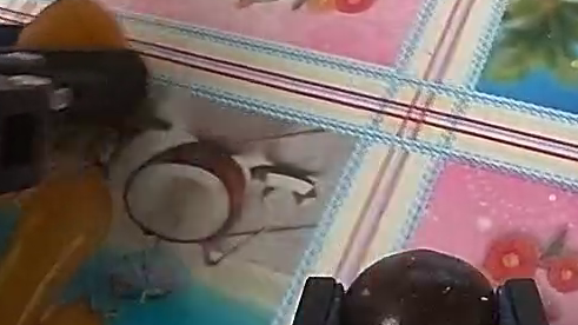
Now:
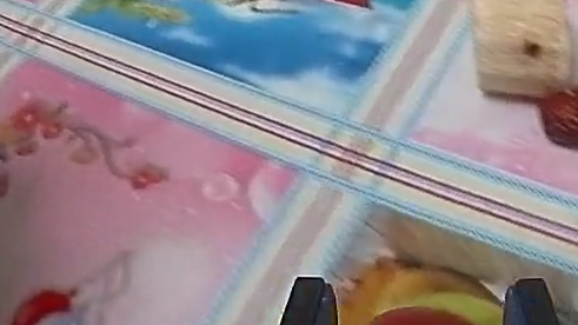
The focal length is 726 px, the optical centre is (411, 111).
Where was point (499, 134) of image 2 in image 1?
out of view
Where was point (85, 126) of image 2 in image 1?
out of view
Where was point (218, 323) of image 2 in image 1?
out of view
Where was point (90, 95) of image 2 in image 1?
out of view
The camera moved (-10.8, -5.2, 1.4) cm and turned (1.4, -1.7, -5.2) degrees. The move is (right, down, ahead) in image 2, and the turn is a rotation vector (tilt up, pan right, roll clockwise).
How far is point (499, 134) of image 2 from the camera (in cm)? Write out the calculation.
Same point in image 1: out of view, so can't triangulate
Estimated depth ≈ 21.6 cm
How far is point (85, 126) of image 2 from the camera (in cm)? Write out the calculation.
Same point in image 1: out of view, so can't triangulate
Estimated depth ≈ 22.1 cm
